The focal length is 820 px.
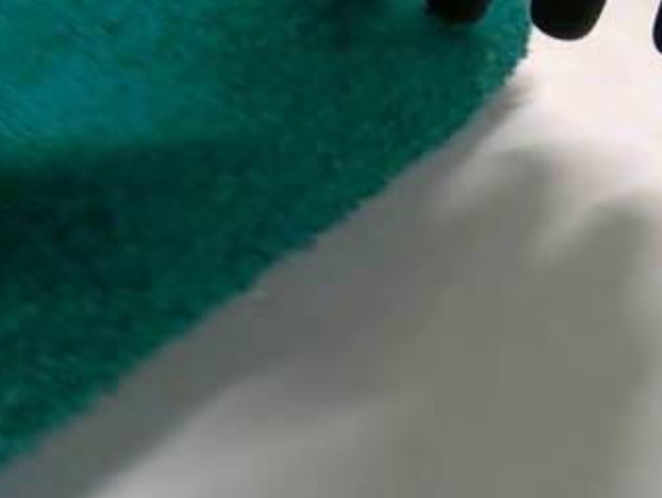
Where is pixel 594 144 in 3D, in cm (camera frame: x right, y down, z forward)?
(7.0, -2.7, 22.1)

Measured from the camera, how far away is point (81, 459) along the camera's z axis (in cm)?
11.2

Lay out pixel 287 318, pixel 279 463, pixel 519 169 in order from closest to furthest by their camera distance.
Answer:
1. pixel 279 463
2. pixel 287 318
3. pixel 519 169

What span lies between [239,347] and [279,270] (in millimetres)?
21

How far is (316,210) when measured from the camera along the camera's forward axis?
16.2 cm

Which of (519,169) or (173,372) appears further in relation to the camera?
(519,169)

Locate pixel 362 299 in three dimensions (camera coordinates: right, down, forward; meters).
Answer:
(0.006, 0.009, 0.149)

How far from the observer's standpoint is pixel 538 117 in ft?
0.74

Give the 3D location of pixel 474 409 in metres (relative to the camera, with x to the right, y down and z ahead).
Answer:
(0.024, 0.027, 0.134)

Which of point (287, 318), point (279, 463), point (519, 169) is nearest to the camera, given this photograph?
point (279, 463)

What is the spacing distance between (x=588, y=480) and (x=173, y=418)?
0.07 m

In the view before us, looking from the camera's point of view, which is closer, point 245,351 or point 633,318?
point 245,351

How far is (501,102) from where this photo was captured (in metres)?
0.23

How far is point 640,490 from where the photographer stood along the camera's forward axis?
0.416 ft

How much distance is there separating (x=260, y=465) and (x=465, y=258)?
6.8cm

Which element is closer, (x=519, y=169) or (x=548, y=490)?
(x=548, y=490)

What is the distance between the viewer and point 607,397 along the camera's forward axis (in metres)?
0.14

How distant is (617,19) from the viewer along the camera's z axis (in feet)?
1.01

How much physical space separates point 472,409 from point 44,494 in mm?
68

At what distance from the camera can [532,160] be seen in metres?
0.20

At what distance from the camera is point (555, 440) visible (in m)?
0.13

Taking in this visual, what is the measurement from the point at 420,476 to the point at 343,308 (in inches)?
1.42

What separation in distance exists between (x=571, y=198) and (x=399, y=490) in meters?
0.10
